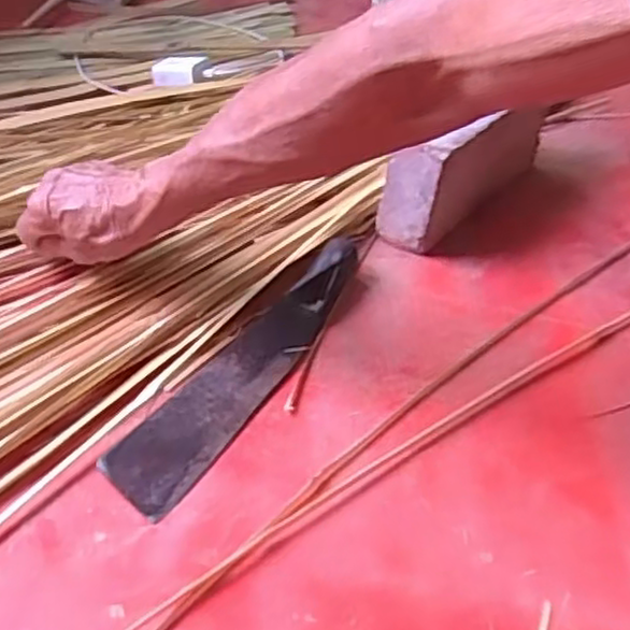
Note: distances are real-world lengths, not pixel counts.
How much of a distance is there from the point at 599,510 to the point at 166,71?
59.8 cm

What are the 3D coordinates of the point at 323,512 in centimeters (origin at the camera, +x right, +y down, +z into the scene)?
(0.3, 11.9, 49.0)

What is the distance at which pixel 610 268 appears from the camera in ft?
2.299

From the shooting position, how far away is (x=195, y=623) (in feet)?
1.418

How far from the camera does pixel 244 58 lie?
0.882 meters

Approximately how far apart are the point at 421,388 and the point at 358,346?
0.056m

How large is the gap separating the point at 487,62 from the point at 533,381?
1.092ft

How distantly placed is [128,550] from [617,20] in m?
0.374

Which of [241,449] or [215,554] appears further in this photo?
[241,449]

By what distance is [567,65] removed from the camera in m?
0.289

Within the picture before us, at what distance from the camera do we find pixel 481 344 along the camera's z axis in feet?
2.035

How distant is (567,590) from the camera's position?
1.599 ft

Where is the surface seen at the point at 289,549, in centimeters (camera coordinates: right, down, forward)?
(-1.7, 13.6, 47.0)

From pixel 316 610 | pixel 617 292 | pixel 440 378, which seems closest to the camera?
pixel 316 610

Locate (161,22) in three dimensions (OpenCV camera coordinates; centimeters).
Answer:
(-20.6, -39.5, 95.5)

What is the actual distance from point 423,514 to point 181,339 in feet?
0.661

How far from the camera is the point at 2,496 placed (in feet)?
1.512

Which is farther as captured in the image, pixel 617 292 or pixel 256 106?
pixel 617 292

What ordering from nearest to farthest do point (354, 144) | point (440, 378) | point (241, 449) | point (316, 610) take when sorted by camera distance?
point (354, 144)
point (316, 610)
point (241, 449)
point (440, 378)

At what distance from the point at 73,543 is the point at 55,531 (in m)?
0.014

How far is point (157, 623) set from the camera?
42.7 centimetres

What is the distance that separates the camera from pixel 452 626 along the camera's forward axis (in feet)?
1.511

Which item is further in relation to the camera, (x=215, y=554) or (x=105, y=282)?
(x=105, y=282)
